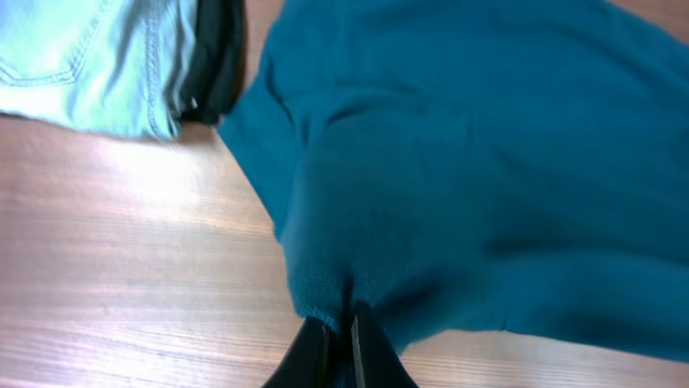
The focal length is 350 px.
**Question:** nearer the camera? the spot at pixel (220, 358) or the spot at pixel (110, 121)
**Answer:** Between the spot at pixel (110, 121) and the spot at pixel (220, 358), the nearer to the camera turns out to be the spot at pixel (110, 121).

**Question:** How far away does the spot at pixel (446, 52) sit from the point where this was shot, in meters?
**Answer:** The range from the camera to the spot at pixel (446, 52) is 0.386 m.

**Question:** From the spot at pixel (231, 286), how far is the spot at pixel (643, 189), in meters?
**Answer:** The spot at pixel (231, 286) and the spot at pixel (643, 189) are 0.471 m apart.

